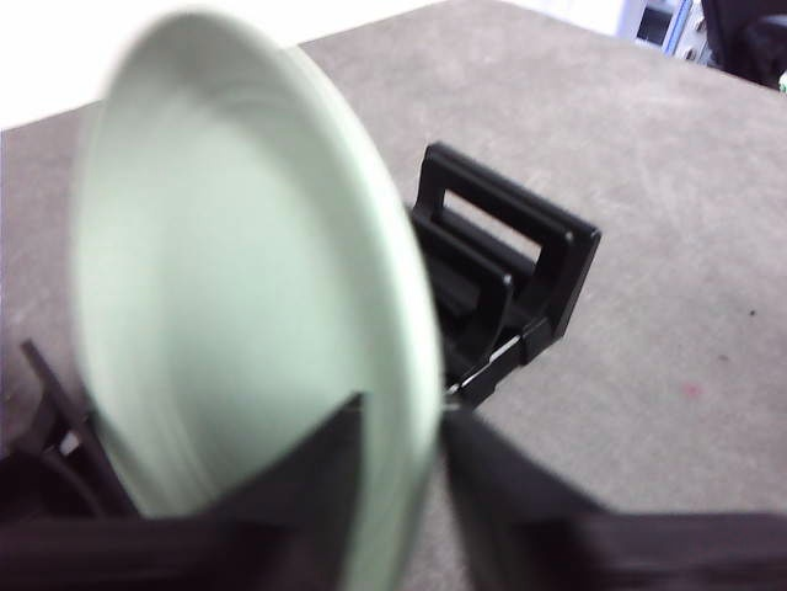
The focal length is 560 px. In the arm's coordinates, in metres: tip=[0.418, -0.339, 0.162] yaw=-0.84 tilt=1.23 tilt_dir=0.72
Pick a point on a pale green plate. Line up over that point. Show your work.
Pale green plate: pixel (252, 292)
Spot straight below the gripper: (402, 409)
Error right in the picture: about -0.044 m
Error up in the picture: about 0.041 m
Picture right, in the arm's axes = (cos(yaw), sin(yaw)) = (cos(-0.84), sin(-0.84)) = (0.667, -0.745)
Picture up, in the arm's axes = (-sin(yaw), cos(yaw)) = (0.745, 0.667)
Move = error right * picture right + error up * picture up = -0.044 * (0.667, -0.745) + 0.041 * (0.745, 0.667) = (0.001, 0.060) m
Goal = tip + move = (0.418, -0.339) + (0.001, 0.060) = (0.419, -0.279) m
Distance to move = sqrt(0.001^2 + 0.060^2) = 0.060 m
Lined up already (within 0.02 m)? 0.060 >= 0.02, so no
